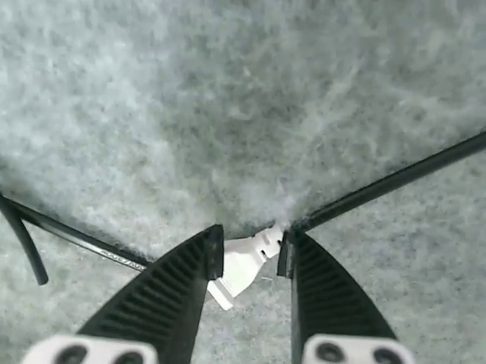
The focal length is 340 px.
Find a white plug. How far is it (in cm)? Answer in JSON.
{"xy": [247, 254], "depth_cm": 12.8}
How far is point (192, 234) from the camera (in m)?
0.133
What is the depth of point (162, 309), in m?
0.088
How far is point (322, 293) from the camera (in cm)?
9.4
